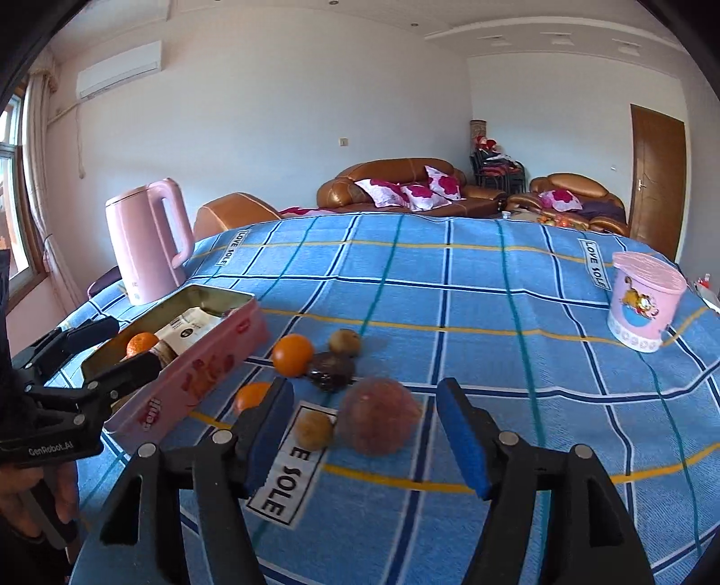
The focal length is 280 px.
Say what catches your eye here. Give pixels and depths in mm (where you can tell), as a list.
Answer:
- big reddish-brown fruit [380, 421]: 139 mm
- pink cartoon mug [646, 299]
- dark fruit [331, 371]: 200 mm

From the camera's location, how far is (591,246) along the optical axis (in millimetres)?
303

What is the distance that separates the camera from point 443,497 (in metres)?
0.12

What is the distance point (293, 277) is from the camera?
0.38 m

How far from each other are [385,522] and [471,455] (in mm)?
86

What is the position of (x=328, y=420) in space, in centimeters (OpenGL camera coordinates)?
(-2.2, -7.0, -16.5)

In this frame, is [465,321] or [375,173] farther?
[375,173]

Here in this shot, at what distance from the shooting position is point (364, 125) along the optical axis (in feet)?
8.16

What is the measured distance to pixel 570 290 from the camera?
0.914 ft

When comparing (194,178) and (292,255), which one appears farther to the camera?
(194,178)

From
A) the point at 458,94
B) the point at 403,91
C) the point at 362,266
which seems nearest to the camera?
the point at 362,266

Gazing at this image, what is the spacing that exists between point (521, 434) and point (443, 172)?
3.40 meters

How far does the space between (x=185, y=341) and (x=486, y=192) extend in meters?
3.43

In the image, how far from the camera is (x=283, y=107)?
6.332 ft

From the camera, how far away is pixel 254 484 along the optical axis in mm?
63

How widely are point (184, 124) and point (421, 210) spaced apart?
2186 mm

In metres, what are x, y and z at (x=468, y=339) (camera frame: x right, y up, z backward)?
(0.096, -0.028, -0.239)

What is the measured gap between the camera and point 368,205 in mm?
2213
